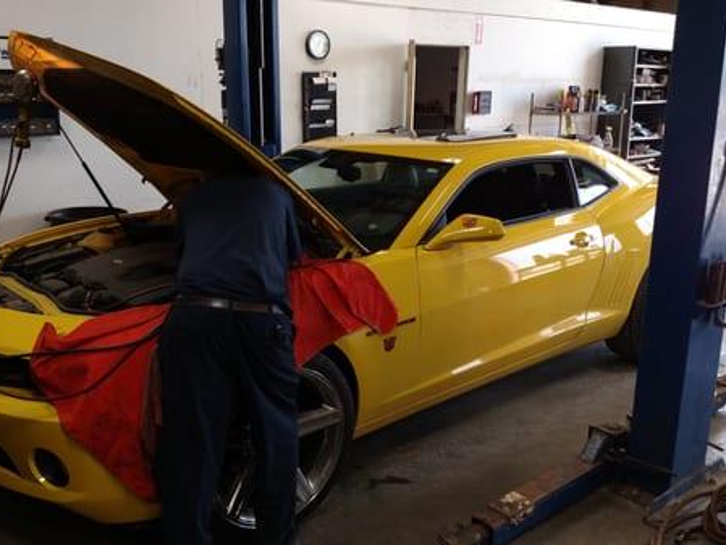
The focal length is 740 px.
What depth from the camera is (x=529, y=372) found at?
14.1ft

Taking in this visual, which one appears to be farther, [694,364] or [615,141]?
[615,141]

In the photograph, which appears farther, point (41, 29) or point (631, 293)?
point (41, 29)

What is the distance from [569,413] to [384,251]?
1.55m

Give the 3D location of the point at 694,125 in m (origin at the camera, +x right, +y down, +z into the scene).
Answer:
(1.17, -0.52, 2.61)

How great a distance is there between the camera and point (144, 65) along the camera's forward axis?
617cm

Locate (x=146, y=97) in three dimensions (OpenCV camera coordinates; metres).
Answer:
(-0.65, -0.53, 2.23)

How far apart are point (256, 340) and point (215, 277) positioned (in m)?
0.22

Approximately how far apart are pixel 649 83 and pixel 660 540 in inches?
400

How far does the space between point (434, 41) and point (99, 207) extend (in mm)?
4513

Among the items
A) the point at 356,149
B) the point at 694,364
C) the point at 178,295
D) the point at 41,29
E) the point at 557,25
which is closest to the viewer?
the point at 178,295

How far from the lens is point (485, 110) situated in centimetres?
934

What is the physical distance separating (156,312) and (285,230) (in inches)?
19.3

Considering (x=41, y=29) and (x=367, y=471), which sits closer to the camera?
(x=367, y=471)

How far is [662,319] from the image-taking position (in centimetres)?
282

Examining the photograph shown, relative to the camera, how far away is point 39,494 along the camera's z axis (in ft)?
7.38

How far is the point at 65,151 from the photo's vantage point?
593 centimetres

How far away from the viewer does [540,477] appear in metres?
2.89

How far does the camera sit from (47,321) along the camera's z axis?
8.08ft

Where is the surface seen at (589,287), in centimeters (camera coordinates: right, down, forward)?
(116, 7, 379)

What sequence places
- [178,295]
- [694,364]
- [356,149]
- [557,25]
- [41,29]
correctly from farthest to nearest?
[557,25] > [41,29] > [356,149] > [694,364] > [178,295]

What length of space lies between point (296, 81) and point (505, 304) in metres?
4.64

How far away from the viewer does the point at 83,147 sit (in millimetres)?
6068
